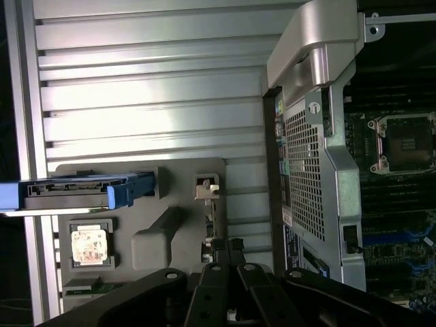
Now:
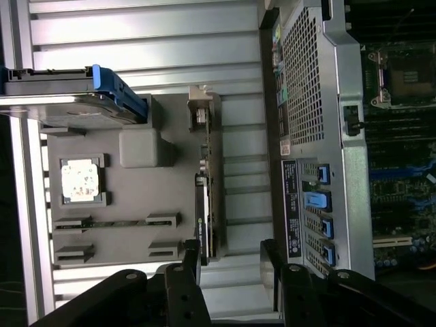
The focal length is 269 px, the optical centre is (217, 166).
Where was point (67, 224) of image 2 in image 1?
[77, 289]
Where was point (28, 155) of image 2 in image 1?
[38, 217]
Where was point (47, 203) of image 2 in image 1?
[57, 263]
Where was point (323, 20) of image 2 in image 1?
[325, 136]
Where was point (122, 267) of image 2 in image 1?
hidden
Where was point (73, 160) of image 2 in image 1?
[83, 226]
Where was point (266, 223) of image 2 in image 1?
hidden
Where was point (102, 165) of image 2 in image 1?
[111, 231]
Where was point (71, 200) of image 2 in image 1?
[81, 264]
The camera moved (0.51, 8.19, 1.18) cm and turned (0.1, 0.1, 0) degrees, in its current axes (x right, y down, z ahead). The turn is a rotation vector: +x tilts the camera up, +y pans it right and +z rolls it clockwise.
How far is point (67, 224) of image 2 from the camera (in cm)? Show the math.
In image 1: (77, 289)
Lens distortion: small
Corrected for the turn = (77, 289) rotated by (-0.1, -0.1, 0) degrees = (76, 290)
Shift in y = 290 - 224 = 66 px
Pixels from centre = 290 - 166 = 124 px
Depth = (focal length * move down - pixels from centre * move ahead) / shift = (269 * 8.19 - 124 * 1.18) / 66 = (2203.11 - 146.32) / 66 = 2056.79 / 66 = 31.2 cm
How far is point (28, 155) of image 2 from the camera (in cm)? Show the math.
In image 1: (38, 217)
Lens distortion: small
Corrected for the turn = (38, 217) rotated by (-0.1, -0.1, 0) degrees = (37, 218)
Shift in y = 218 - 155 = 63 px
Pixels from centre = 218 - 166 = 52 px
Depth = (focal length * move down - pixels from centre * move ahead) / shift = (269 * 8.19 - 52 * 1.18) / 63 = (2203.11 - 61.36) / 63 = 2141.75 / 63 = 34.0 cm
